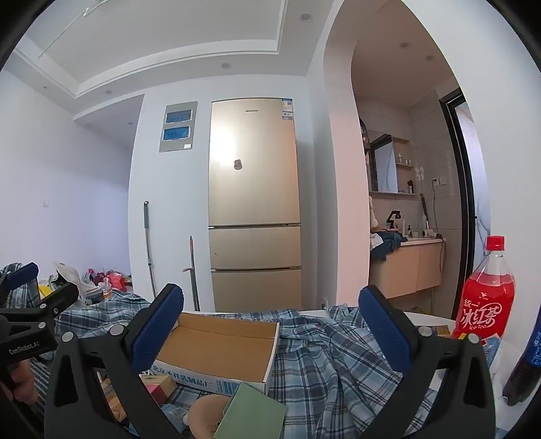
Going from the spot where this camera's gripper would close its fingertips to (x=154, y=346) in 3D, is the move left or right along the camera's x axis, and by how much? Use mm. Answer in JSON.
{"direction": "left", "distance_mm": 51}

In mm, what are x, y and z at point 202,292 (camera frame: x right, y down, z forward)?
(-575, 574, 1648)

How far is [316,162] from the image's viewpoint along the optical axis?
1.667 meters

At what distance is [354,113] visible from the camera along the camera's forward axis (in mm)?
1277

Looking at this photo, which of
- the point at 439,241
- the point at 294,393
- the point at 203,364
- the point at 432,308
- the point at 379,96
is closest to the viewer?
the point at 294,393

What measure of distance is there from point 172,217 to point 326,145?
4.480ft

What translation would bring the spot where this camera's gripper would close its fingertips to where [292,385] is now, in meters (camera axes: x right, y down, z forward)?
(0.033, 0.200, 0.110)

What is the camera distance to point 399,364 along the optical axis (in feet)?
0.184

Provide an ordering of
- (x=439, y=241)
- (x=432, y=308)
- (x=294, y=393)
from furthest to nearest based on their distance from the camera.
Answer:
(x=432, y=308)
(x=439, y=241)
(x=294, y=393)

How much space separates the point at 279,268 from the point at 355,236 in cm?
54.4

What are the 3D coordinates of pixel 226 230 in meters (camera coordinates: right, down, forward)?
(-0.244, 0.030, 1.158)

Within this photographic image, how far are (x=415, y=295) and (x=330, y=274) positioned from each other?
1.223 meters

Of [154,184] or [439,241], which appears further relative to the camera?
[154,184]

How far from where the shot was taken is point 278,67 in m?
1.592

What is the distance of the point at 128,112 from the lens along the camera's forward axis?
1.921 m

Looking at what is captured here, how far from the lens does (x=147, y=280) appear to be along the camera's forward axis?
5.318ft

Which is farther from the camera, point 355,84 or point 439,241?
point 355,84

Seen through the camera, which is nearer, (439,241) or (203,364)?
(203,364)

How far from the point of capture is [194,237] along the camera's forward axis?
1650 mm

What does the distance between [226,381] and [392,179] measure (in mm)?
2114

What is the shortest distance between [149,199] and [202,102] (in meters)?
1.026

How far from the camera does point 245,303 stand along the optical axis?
3.804 feet

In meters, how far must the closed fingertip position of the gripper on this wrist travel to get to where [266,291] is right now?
1.091

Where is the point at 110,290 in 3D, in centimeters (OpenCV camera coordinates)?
(-212.2, 87.0, 207.5)

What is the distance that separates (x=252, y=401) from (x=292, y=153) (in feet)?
3.924

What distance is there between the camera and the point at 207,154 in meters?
1.658

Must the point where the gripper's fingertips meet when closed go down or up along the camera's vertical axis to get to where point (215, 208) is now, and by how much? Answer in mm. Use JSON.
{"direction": "up", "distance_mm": 135}
